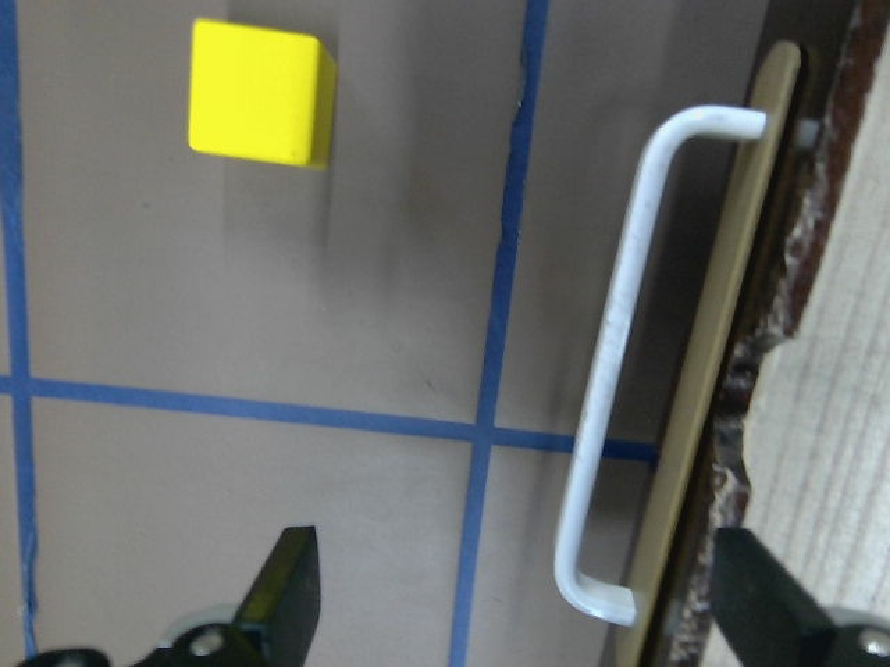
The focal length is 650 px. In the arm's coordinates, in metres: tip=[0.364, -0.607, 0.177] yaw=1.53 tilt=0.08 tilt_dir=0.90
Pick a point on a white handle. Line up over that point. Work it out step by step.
White handle: pixel (604, 600)
Spot straight below the gripper: (463, 320)
Offset right in the image ≈ 0.040 m
Offset up in the image ≈ -0.067 m
Image right, in the arm's axes = (cos(yaw), sin(yaw)) = (cos(1.53), sin(1.53)) = (0.041, 0.999)
Image up, in the arm's axes = (-sin(yaw), cos(yaw)) = (-0.999, 0.041)
Move = offset right × image right + offset up × image up = 0.040 × (0.041, 0.999) + (-0.067) × (-0.999, 0.041) = (0.069, 0.037) m
Goal = tip + move = (0.364, -0.607) + (0.069, 0.037) = (0.433, -0.570) m
Distance to move = √(0.069² + 0.037²) = 0.078 m
Lined up before moving (within 0.02 m)? 0.078 ≥ 0.02, so no
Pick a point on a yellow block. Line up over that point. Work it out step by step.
Yellow block: pixel (260, 104)
Spot straight below the gripper: (463, 320)
Offset right in the image ≈ -0.080 m
Offset up in the image ≈ 0.101 m
Image right, in the arm's axes = (cos(yaw), sin(yaw)) = (cos(1.53), sin(1.53)) = (0.041, 0.999)
Image up, in the arm's axes = (-sin(yaw), cos(yaw)) = (-0.999, 0.041)
Move = offset right × image right + offset up × image up = -0.080 × (0.041, 0.999) + 0.101 × (-0.999, 0.041) = (-0.104, -0.076) m
Goal = tip + move = (0.364, -0.607) + (-0.104, -0.076) = (0.260, -0.683) m
Distance to move = √((-0.104)² + (-0.076)²) = 0.129 m
Lined up before moving (within 0.02 m)? 0.129 ≥ 0.02, so no
